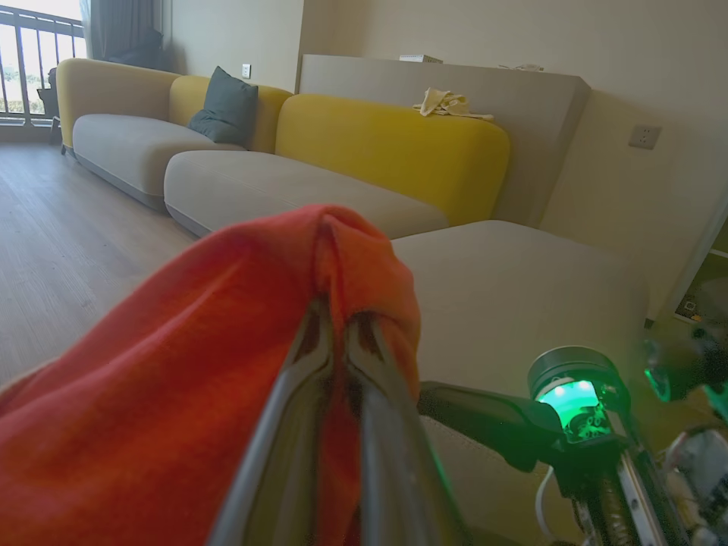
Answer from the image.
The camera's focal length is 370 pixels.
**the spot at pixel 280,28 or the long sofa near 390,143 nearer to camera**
The long sofa near 390,143

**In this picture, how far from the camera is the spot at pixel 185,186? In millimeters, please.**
Approx. 1462 millimeters

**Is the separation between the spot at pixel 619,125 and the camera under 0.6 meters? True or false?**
False

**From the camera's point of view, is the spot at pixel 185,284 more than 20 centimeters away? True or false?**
False

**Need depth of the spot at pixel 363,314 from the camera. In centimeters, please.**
Approx. 9.6 centimeters

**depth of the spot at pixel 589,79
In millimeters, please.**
Approx. 1434 millimeters

